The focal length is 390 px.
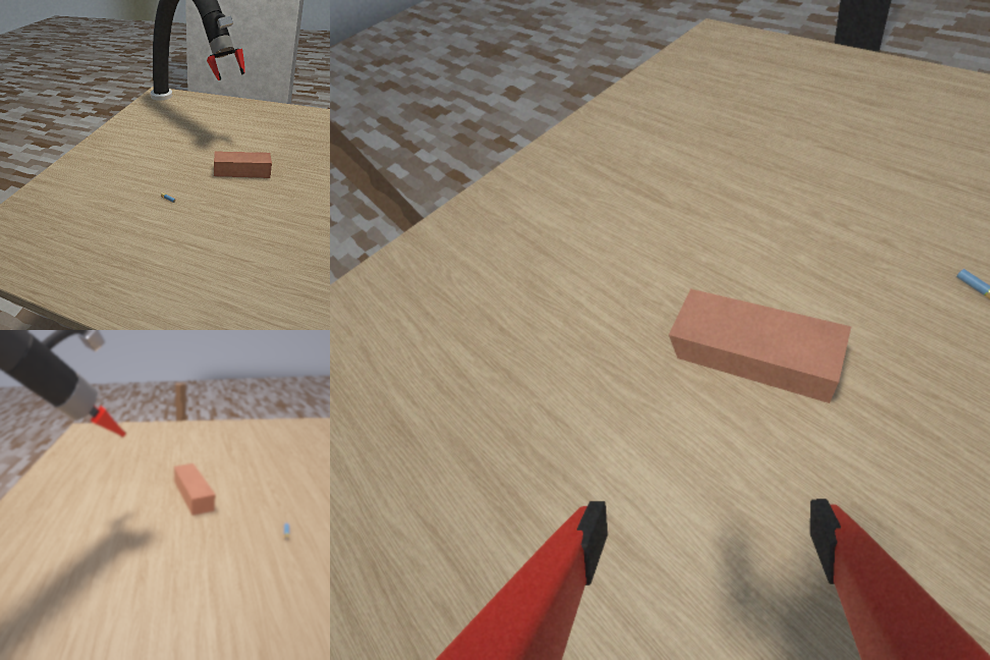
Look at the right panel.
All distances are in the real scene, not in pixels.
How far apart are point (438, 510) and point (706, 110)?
64.8cm

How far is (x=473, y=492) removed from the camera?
38.1 centimetres

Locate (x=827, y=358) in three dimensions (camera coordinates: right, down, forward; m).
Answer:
(0.144, 0.024, 0.319)

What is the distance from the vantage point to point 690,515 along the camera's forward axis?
1.072 ft

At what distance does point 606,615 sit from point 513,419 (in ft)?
0.650

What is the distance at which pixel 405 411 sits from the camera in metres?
0.447

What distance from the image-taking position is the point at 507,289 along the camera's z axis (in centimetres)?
51.1

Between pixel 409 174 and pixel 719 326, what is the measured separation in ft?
7.588

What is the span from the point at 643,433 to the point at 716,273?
0.666 feet

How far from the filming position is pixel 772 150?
0.550m

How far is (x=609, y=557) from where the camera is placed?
325 millimetres

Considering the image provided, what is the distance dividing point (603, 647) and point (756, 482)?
16.7cm

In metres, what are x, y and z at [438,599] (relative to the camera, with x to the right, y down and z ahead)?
(-0.180, 0.221, 0.340)

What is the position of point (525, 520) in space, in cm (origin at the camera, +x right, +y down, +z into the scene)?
(-11.7, 16.7, 35.7)

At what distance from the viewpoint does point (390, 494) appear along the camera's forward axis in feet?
1.310

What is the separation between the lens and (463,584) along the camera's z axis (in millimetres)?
341

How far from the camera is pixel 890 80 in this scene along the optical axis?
0.581 metres
